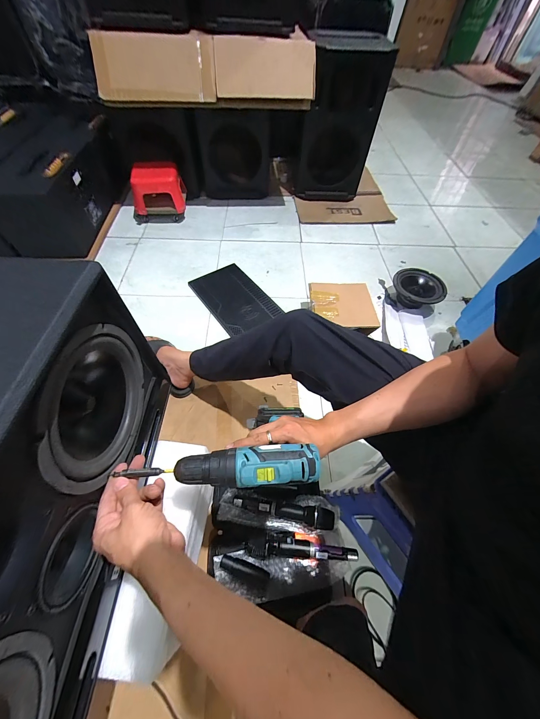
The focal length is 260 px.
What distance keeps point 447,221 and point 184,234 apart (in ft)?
5.168

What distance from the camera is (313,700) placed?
0.198 m

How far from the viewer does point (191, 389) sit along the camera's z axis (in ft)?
2.839

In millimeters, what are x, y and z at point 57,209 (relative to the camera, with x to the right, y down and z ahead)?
(-911, -647, 1117)

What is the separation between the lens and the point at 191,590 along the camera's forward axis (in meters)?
0.261

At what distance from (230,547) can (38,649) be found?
0.439m

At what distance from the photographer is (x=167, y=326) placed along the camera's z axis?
1.158 meters

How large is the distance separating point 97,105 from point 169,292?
56.28 inches

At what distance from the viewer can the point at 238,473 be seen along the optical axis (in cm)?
34.4

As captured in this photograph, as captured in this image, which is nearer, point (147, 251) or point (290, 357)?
point (290, 357)

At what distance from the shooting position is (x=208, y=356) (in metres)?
0.714

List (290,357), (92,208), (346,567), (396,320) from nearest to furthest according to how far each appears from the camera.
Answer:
(290,357) → (346,567) → (396,320) → (92,208)

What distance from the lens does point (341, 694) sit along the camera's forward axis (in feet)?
0.663

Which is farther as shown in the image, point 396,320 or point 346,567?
point 396,320

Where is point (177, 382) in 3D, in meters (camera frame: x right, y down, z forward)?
(-0.295, 0.069, 0.836)

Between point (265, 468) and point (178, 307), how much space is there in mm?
974

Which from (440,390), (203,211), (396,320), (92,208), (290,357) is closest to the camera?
(440,390)

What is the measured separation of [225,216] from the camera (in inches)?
59.52

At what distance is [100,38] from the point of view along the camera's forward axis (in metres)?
0.928

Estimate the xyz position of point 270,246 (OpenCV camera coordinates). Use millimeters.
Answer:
(3, -586, 1348)

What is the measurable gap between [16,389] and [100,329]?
0.429 ft

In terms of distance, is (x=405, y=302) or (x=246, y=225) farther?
(x=246, y=225)

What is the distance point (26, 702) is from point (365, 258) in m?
1.560
